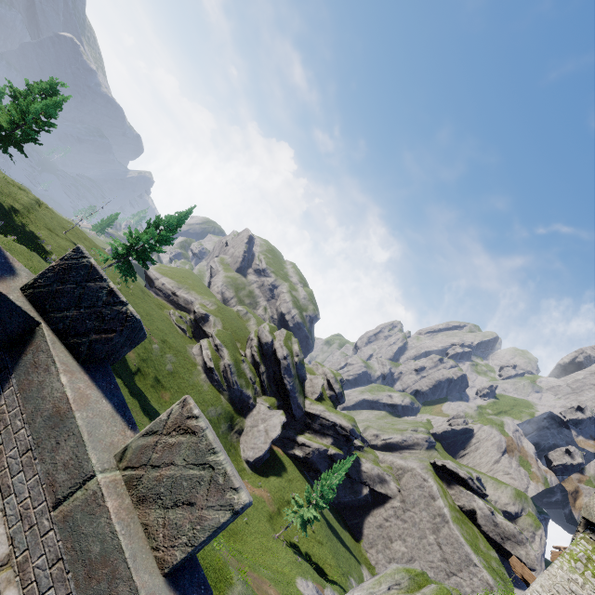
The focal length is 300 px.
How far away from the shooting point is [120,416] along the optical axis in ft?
13.0

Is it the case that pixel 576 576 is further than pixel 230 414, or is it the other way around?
pixel 230 414

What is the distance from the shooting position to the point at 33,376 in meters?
3.63

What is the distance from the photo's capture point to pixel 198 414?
11.2ft

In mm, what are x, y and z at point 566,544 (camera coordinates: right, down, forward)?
(57504, 52737, 63562)

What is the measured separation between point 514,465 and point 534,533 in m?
15.6

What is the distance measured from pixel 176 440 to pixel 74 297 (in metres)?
2.42

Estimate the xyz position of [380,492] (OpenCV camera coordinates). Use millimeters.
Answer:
(15977, 37399, 57125)

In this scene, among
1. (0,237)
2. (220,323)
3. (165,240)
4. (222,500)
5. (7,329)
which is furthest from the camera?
(220,323)

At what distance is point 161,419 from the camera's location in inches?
136

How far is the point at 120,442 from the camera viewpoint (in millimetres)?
3645

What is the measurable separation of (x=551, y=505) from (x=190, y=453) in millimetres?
94924

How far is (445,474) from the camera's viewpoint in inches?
2287

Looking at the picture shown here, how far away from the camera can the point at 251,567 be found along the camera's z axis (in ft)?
85.6

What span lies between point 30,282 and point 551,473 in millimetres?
107950

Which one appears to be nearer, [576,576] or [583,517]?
[576,576]

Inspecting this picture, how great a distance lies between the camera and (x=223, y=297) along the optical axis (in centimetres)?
7762

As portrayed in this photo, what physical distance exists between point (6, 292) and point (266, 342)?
54380 millimetres

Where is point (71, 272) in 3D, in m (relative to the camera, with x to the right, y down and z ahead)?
(-3.09, -0.34, 4.06)

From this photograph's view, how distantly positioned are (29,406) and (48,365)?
0.48 m

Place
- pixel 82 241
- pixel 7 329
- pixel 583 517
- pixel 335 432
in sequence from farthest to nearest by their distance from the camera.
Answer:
pixel 335 432, pixel 82 241, pixel 583 517, pixel 7 329

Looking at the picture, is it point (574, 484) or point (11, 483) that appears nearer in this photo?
point (11, 483)

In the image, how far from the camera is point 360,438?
64688 mm
